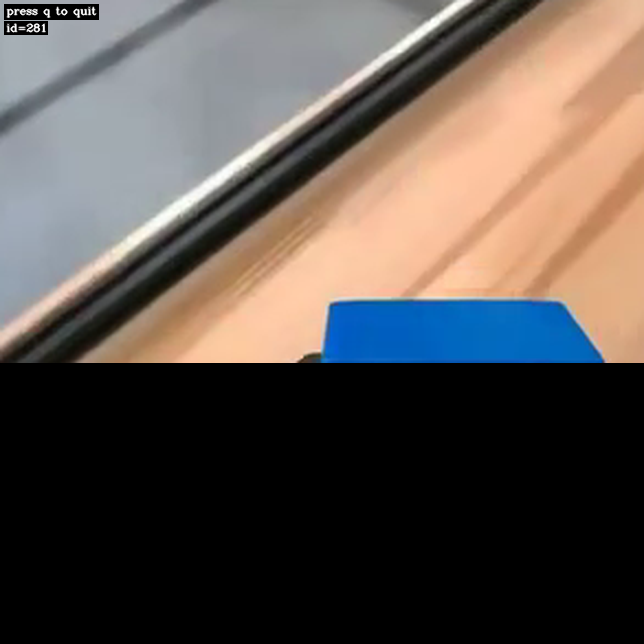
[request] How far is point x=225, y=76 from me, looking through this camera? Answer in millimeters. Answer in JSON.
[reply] {"value_mm": 1907}
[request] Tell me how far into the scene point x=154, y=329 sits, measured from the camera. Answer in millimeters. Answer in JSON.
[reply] {"value_mm": 353}
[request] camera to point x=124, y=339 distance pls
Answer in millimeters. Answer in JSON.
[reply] {"value_mm": 350}
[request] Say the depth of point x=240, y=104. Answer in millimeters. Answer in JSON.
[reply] {"value_mm": 1821}
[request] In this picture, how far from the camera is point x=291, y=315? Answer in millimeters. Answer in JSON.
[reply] {"value_mm": 348}
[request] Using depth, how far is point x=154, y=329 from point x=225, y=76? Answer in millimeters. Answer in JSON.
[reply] {"value_mm": 1599}
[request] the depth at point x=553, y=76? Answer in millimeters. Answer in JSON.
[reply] {"value_mm": 437}
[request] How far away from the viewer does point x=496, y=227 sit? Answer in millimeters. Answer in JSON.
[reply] {"value_mm": 367}
